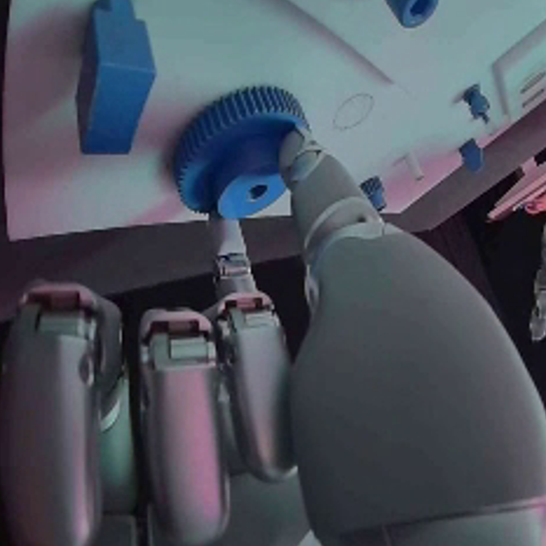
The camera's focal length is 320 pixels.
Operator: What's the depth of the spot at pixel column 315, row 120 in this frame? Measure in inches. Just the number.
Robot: 5.6
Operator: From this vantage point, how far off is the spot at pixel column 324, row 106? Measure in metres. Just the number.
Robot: 0.135
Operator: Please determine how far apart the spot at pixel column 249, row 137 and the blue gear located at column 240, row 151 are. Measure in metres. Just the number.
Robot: 0.005
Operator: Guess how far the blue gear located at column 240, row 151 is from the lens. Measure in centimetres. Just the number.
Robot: 11.2
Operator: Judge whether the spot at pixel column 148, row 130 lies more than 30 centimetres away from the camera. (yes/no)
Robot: No
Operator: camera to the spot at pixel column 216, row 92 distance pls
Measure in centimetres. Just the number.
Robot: 10.2
